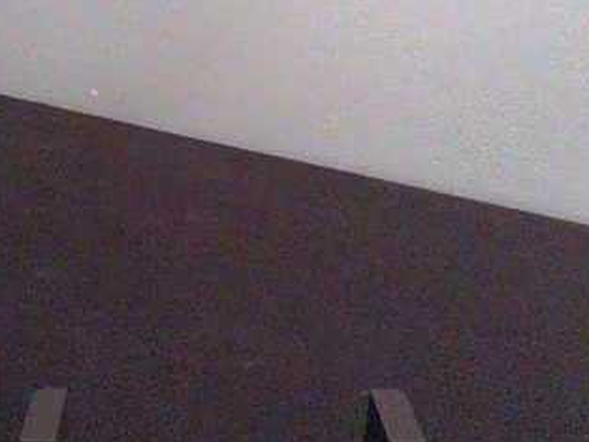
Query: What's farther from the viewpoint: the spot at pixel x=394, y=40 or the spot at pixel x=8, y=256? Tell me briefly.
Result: Looks like the spot at pixel x=394, y=40.
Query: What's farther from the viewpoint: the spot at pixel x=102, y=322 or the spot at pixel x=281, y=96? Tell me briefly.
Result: Looks like the spot at pixel x=281, y=96.
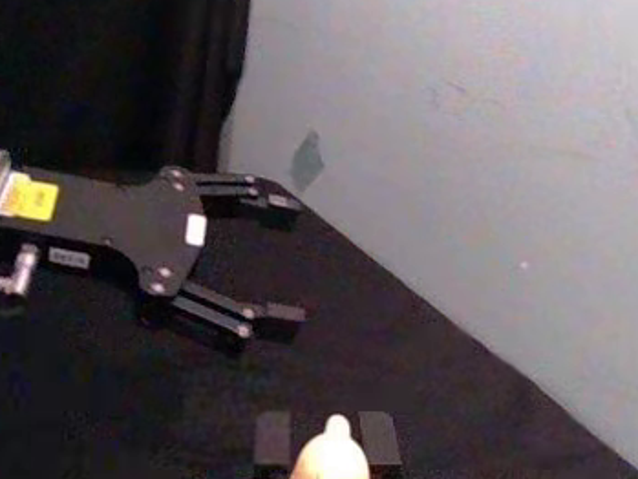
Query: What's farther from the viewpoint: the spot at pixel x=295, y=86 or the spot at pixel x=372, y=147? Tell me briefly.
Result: Looks like the spot at pixel x=295, y=86.
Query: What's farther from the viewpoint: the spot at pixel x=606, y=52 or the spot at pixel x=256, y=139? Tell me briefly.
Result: Looks like the spot at pixel x=256, y=139.
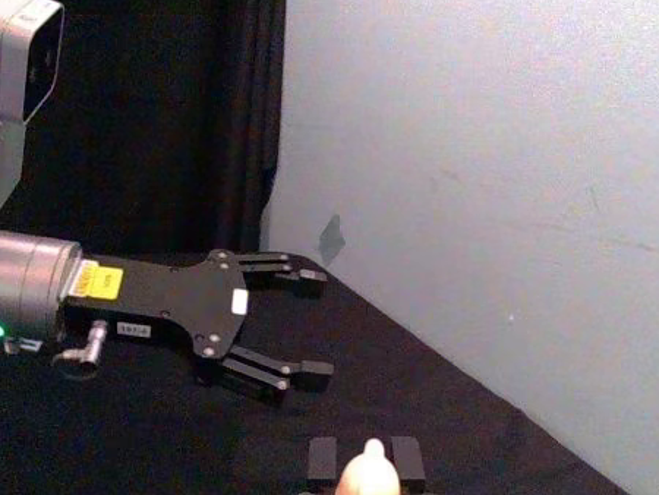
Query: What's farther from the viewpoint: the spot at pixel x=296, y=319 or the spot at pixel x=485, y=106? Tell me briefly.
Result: Looks like the spot at pixel x=296, y=319.
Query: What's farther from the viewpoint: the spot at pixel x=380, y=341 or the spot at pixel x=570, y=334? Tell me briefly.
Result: Looks like the spot at pixel x=380, y=341.
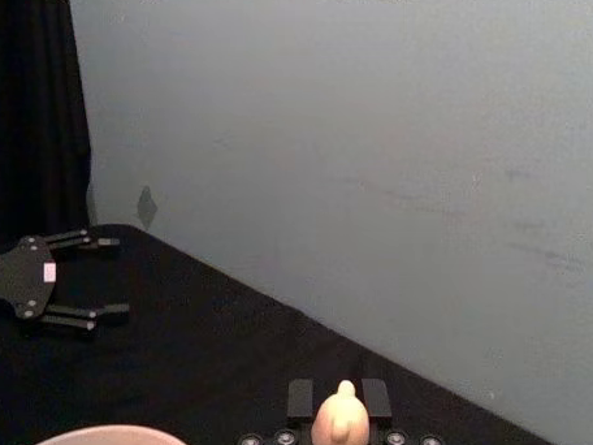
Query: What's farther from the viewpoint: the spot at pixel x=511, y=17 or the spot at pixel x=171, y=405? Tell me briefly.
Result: Looks like the spot at pixel x=171, y=405.
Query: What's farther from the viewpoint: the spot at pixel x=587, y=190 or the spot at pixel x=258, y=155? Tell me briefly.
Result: Looks like the spot at pixel x=258, y=155.
